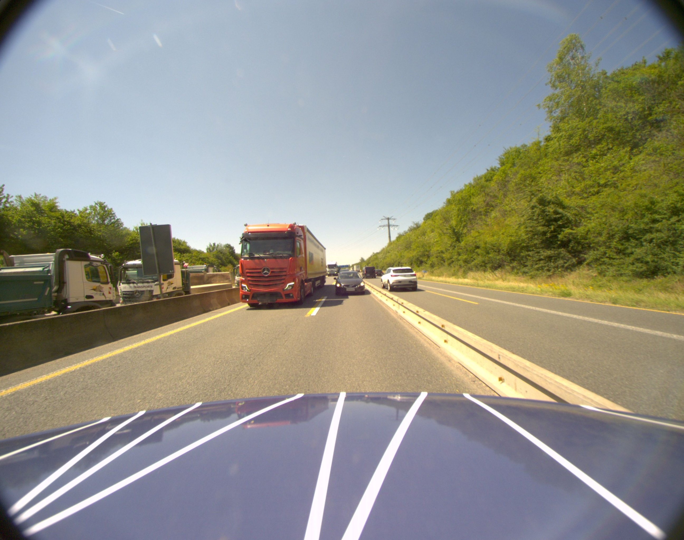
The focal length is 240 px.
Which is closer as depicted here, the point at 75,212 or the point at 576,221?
the point at 576,221

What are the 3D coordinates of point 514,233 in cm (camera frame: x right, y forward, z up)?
(1223, 1711, 280)

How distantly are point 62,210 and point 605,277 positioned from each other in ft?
174

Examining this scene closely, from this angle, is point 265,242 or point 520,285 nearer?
point 265,242

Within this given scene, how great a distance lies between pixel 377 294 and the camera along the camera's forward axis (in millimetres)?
13154

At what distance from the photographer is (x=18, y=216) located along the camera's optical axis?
81.2 ft

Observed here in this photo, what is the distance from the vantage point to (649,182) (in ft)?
39.5

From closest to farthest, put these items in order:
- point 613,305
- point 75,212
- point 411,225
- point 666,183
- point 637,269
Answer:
point 613,305, point 637,269, point 666,183, point 75,212, point 411,225

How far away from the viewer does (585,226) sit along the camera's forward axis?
13.3 metres

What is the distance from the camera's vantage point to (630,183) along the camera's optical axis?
12351 mm

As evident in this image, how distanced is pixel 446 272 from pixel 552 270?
14.7 meters

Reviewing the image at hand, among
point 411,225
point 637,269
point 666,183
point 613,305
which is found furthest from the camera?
point 411,225

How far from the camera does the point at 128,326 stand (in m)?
6.67

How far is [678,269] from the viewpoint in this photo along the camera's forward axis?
30.5ft

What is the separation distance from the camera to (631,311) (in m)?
7.83

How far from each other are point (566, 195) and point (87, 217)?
1874 inches

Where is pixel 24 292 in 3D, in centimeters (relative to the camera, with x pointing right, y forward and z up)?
(-982, 740, -62)

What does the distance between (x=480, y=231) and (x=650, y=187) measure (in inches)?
604

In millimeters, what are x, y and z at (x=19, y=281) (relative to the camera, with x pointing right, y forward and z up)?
(-9804, 7274, -278)

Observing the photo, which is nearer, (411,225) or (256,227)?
(256,227)

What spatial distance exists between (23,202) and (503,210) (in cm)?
5379

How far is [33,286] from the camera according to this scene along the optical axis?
7.66 metres

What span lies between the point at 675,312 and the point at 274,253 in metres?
14.1
